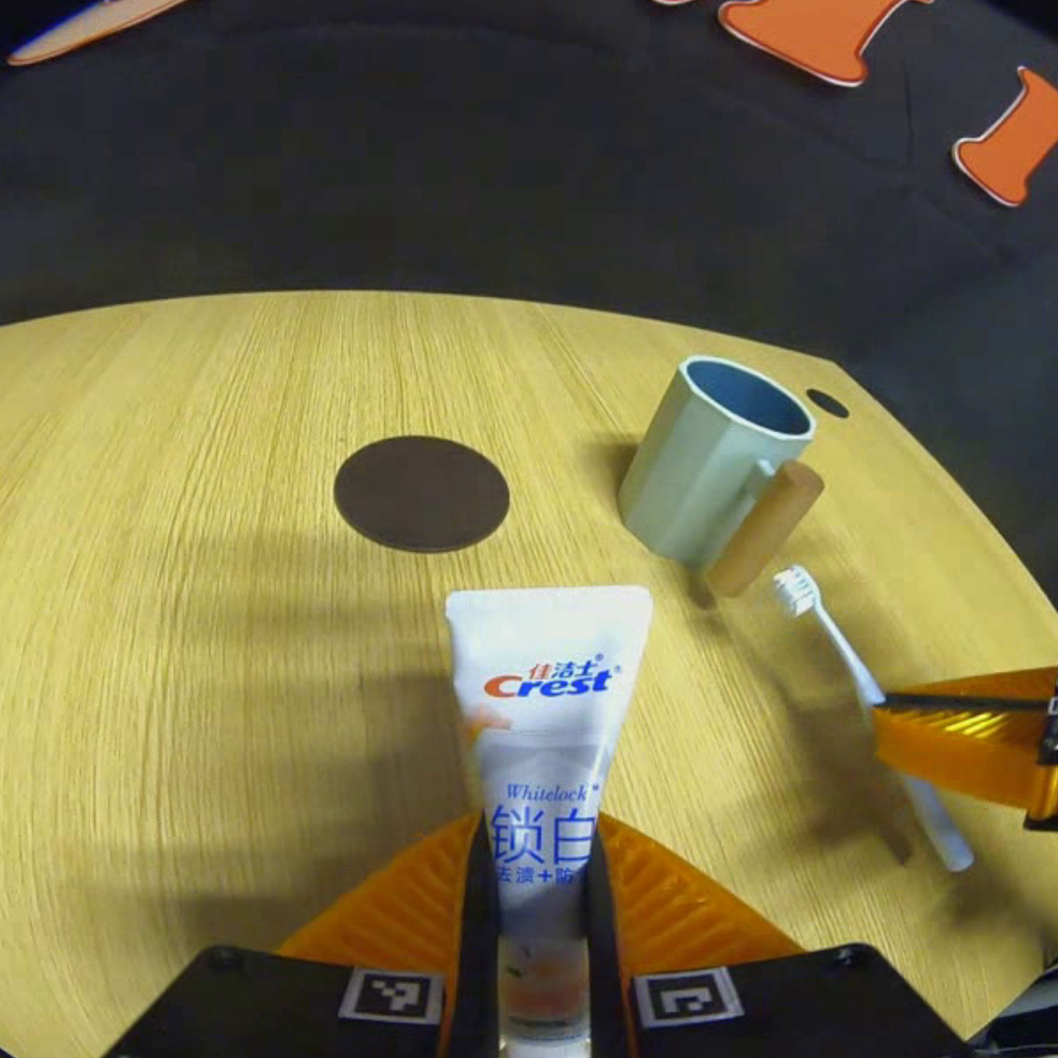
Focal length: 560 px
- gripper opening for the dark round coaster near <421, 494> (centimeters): 8.5
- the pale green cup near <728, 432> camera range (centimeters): 22.0
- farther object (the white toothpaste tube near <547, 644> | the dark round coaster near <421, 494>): dark round coaster
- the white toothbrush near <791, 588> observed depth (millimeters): 206
